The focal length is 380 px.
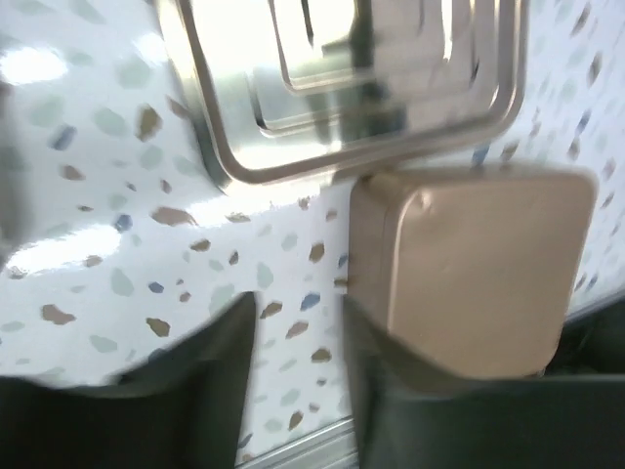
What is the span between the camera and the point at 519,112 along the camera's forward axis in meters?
0.321

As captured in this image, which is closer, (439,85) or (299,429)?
(439,85)

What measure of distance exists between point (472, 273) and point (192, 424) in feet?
0.764

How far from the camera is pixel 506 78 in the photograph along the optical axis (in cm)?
30.0

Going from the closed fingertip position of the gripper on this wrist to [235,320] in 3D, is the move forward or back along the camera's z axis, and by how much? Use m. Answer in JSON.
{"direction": "back", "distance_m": 0.026}

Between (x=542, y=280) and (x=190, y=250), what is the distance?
0.270 meters

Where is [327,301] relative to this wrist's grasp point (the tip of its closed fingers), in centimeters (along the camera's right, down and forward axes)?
(1.5, 2.8, 16.6)

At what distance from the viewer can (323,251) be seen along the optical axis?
11.71 inches

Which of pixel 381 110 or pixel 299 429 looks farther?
pixel 299 429

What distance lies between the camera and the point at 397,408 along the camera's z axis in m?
0.068

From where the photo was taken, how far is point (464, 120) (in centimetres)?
30.2

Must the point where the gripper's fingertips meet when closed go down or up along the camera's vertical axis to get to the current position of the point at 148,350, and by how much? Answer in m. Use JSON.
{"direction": "down", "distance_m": 0.057}

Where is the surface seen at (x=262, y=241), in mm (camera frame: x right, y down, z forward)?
(-41, 3, 276)

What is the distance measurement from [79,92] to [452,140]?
0.254 metres

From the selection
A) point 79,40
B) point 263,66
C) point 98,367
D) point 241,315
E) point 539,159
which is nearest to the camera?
point 241,315

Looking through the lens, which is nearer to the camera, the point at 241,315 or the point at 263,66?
the point at 241,315

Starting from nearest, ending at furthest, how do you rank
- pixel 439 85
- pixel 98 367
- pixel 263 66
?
pixel 263 66, pixel 98 367, pixel 439 85

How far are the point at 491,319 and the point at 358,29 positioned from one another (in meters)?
0.233

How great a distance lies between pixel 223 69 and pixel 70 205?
0.400 feet

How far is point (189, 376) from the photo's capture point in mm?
79

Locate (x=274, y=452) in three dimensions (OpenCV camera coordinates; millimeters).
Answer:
(-40, 198, 347)

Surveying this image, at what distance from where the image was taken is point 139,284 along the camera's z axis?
25.4cm

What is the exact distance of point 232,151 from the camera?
0.247m

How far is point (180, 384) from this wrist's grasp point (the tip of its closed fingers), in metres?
0.078

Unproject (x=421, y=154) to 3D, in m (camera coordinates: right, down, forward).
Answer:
(0.079, -0.064, 0.293)

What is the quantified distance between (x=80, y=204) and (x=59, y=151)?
32 mm

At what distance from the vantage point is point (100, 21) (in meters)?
0.201
